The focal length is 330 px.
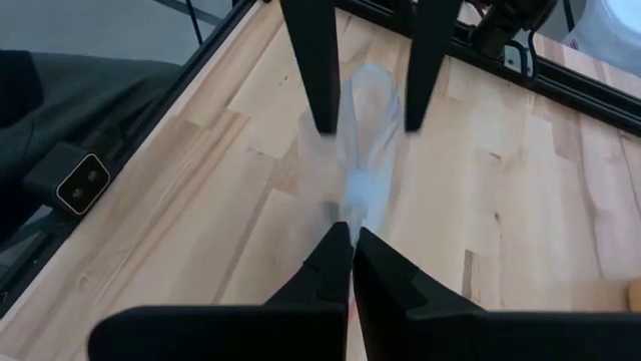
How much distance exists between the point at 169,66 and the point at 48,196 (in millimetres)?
403

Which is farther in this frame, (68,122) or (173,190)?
(68,122)

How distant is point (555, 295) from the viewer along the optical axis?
35.7cm

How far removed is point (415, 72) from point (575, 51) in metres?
0.746

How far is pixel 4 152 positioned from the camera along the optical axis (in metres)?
0.463

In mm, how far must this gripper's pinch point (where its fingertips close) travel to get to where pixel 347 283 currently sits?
44

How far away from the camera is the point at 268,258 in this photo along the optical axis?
30.5cm

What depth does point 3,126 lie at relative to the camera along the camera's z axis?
484 mm

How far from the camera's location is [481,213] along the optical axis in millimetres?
387

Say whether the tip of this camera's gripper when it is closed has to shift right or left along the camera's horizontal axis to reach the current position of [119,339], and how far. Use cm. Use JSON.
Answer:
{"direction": "left", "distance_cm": 3.2}

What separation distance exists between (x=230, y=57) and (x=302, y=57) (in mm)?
366

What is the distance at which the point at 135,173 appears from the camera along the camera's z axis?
315mm

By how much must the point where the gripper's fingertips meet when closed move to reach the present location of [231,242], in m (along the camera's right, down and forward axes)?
(-0.096, 0.038, 0.196)

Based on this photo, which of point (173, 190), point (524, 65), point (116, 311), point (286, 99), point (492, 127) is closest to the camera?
point (116, 311)

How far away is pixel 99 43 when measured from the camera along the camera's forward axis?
1407mm

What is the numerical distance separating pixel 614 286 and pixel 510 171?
174mm

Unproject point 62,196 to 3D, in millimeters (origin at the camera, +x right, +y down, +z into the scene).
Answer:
(-201, 10, 247)

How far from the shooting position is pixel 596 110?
527mm

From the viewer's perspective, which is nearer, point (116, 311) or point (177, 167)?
point (116, 311)

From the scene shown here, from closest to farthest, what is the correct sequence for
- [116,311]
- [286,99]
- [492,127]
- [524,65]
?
[116,311]
[286,99]
[492,127]
[524,65]

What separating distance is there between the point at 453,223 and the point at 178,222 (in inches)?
11.53

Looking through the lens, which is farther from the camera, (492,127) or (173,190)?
(492,127)

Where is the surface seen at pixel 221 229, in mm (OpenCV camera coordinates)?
(-96, 44, 308)

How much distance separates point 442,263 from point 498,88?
32.7cm

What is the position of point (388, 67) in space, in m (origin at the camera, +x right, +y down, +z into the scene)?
(0.096, -0.169, 0.475)

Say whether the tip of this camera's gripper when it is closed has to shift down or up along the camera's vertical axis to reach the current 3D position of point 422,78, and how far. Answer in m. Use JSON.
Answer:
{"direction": "up", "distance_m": 0.046}

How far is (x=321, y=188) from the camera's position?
0.354 metres
